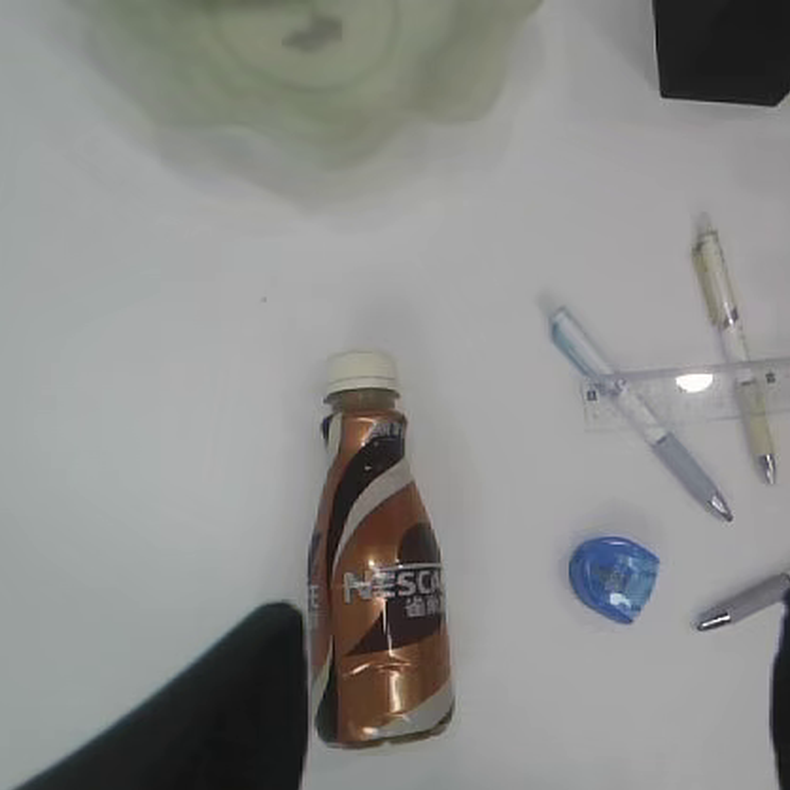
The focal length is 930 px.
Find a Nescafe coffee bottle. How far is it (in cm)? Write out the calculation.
Position in the image: (380, 566)
Endpoints: (350, 352), (386, 743)
Size in pixels = √((386 - 350)² + (743 - 352)²) = 393 px
Real size ≈ 16.2 cm
Depth = focal length · real size / size in pixels = 930 · 16.2 / 393 = 38.3 cm
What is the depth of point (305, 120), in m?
0.455
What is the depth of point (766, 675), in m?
0.468
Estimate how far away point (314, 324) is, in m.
0.443
